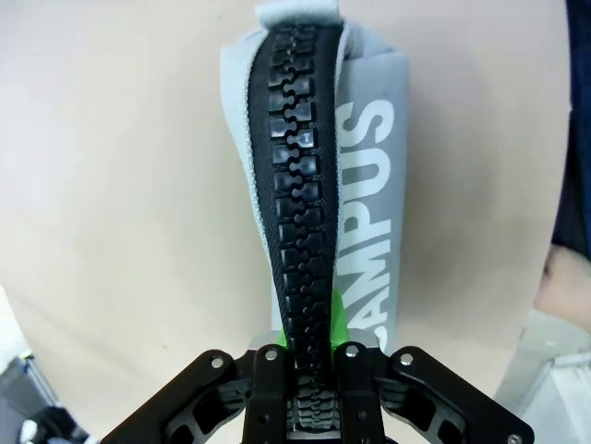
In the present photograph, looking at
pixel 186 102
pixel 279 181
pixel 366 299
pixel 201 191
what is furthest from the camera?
pixel 201 191

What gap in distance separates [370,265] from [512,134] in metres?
0.120

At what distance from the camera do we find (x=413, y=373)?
95 millimetres

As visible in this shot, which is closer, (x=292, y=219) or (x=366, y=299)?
(x=292, y=219)

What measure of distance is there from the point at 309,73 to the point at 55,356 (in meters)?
0.480

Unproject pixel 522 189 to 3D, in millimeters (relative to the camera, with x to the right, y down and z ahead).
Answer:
(141, -25, 176)

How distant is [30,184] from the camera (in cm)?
24.8

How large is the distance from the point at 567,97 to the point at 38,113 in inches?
15.62

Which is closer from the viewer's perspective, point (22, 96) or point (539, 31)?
point (539, 31)

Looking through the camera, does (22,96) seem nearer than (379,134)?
No

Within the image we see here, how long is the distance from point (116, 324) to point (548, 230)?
14.72 inches

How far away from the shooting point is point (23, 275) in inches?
11.95

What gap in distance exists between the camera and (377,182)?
0.449 ft

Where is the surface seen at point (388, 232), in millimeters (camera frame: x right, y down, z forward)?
(42, 2, 149)

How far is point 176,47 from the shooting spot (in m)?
0.182

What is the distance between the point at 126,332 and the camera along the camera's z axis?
0.291m

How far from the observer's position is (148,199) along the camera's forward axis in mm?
227

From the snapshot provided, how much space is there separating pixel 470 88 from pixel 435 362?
14.9cm

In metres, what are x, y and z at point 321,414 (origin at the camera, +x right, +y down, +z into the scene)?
(0.010, 0.069, 0.112)

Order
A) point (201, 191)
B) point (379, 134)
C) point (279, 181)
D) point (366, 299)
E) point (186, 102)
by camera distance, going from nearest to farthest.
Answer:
point (279, 181) → point (379, 134) → point (366, 299) → point (186, 102) → point (201, 191)

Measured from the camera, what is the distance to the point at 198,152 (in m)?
0.206

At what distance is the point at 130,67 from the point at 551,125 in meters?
0.275

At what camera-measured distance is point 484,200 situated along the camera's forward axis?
0.185 meters
